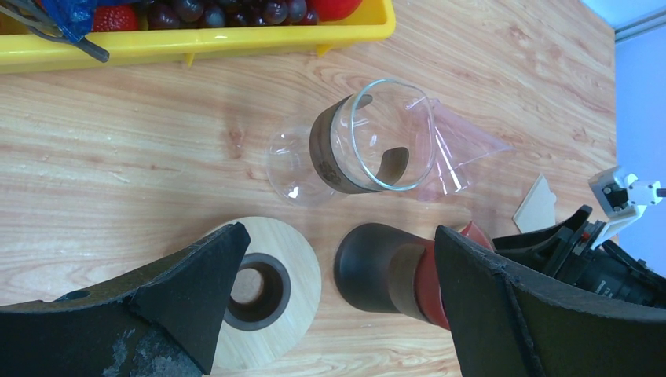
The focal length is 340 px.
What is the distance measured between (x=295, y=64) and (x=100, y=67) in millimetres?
161

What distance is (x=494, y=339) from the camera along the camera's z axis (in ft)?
0.30

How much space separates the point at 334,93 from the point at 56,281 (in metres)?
0.28

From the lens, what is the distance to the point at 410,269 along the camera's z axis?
0.26 m

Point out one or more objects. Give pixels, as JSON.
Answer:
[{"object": "glass vessel", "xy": [369, 141]}]

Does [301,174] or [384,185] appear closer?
[384,185]

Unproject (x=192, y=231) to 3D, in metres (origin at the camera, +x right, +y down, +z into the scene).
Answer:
(-0.119, 0.032, 0.273)

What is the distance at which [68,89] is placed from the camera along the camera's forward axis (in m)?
0.24

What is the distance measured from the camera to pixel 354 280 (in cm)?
31.6

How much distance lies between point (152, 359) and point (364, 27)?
0.968ft

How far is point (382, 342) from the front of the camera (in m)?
0.36

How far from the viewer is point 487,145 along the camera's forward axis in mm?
480

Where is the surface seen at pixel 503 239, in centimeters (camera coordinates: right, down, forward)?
(21.4, 6.3, 44.1)

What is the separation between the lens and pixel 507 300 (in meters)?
0.08

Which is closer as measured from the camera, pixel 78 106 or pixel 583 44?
pixel 78 106

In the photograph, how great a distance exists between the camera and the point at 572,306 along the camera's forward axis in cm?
6.5

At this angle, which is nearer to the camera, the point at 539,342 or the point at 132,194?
the point at 539,342

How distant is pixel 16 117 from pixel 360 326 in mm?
328
